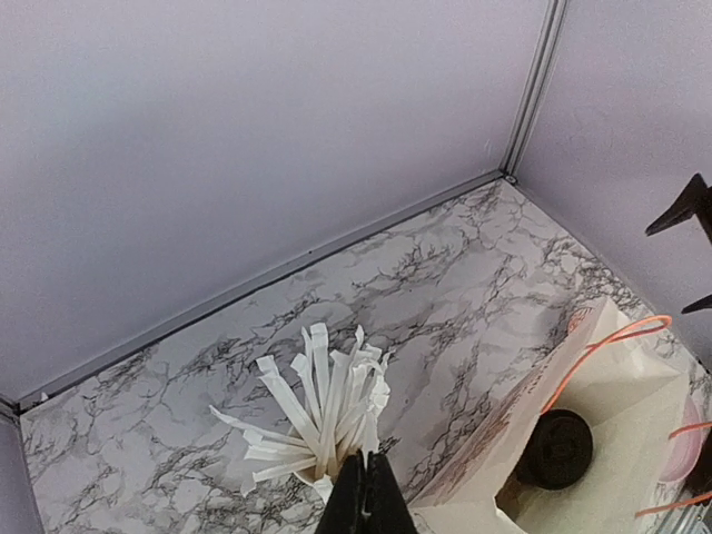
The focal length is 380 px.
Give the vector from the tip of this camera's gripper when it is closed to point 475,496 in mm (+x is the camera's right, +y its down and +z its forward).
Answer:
(75, 98, 124)

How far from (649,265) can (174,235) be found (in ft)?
2.912

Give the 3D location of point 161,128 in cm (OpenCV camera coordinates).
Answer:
(-23.0, -16.7, 36.6)

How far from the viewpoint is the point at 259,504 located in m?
0.404

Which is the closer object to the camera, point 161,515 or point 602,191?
point 161,515

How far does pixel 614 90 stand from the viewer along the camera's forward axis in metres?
0.557

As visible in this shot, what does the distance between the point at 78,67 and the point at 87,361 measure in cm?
46.2

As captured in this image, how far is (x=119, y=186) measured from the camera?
37.8 cm

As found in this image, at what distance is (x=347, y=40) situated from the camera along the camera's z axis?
42.1 cm

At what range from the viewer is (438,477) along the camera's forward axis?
0.415 metres

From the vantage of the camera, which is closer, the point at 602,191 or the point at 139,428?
the point at 139,428

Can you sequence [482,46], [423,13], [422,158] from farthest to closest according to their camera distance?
[422,158]
[482,46]
[423,13]

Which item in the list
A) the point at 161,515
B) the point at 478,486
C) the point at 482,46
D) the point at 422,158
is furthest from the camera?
the point at 422,158

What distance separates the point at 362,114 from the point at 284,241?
0.244 meters

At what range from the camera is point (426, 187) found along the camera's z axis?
748 mm

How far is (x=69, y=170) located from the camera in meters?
0.323

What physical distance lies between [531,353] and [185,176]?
1.858ft

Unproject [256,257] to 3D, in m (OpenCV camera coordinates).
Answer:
(-0.176, -0.028, 0.605)

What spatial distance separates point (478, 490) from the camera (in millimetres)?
222

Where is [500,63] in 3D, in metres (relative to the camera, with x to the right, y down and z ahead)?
(0.260, -0.399, 0.604)

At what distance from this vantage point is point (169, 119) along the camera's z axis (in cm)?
36.5

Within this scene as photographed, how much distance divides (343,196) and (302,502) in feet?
1.553

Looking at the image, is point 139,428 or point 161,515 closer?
point 161,515

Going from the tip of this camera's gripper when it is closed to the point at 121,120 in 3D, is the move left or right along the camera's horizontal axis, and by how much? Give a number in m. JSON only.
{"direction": "left", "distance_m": 0.265}

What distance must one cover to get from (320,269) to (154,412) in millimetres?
358

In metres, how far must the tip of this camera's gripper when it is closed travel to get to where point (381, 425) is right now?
0.417

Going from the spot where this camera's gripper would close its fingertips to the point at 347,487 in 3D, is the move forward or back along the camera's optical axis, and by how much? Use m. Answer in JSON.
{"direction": "back", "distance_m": 0.019}
